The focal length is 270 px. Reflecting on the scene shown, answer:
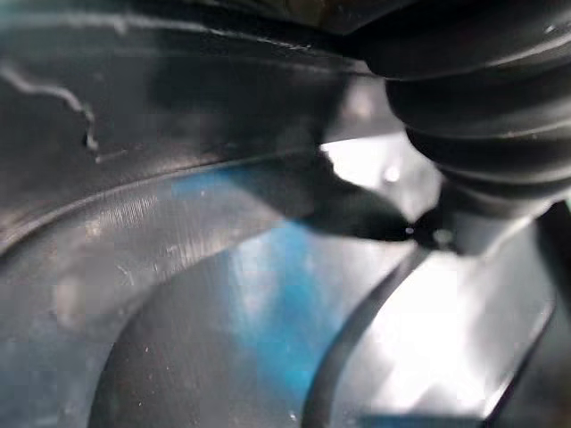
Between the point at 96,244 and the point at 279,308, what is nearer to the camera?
the point at 96,244

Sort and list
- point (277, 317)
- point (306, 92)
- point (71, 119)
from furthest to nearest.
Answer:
point (277, 317) → point (306, 92) → point (71, 119)

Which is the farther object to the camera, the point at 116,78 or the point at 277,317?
the point at 277,317

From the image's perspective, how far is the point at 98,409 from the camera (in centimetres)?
8.9

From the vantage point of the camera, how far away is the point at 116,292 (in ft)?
0.29

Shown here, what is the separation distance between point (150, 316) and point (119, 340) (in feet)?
0.04

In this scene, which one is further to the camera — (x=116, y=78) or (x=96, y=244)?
(x=96, y=244)

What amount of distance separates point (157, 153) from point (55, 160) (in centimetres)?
2.6

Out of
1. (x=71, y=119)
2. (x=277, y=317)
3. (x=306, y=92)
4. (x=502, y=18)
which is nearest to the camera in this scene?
(x=502, y=18)

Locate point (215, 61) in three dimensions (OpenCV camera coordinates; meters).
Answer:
(-0.018, -0.036, 0.061)

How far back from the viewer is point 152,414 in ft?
0.32

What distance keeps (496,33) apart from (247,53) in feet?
0.16

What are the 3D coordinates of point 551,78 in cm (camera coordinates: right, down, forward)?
(5.0, -2.8, 5.1)

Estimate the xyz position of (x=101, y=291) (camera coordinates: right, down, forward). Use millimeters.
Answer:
(-63, 22, 87)

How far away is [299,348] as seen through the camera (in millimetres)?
127

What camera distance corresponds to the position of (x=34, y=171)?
0.07m

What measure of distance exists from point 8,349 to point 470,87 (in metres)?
0.13

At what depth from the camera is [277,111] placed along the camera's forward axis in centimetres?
9.4

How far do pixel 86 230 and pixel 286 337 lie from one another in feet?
0.29

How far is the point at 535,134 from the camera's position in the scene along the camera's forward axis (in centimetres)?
6.4

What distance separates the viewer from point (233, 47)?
0.06m

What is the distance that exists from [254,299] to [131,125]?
0.08 metres

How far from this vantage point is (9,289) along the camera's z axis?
62 millimetres
